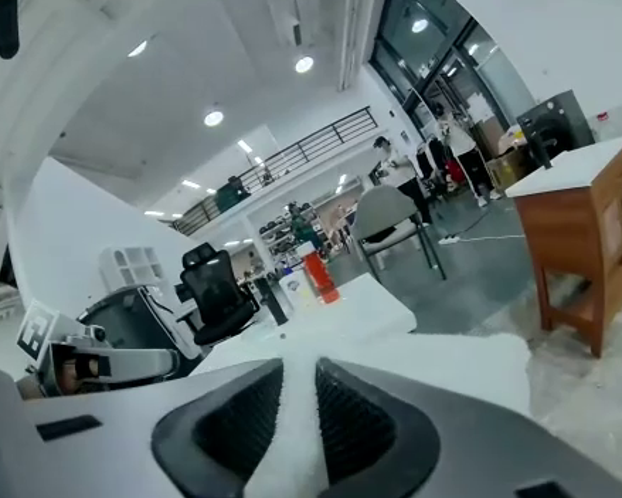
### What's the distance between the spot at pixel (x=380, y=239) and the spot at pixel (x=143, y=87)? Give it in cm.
594.0

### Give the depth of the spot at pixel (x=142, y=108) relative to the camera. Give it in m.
3.862

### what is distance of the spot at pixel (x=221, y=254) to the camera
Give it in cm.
195.7

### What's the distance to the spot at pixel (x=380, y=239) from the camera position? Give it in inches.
63.1

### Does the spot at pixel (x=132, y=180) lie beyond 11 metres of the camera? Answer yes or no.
no

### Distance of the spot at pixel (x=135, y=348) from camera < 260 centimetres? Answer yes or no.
yes

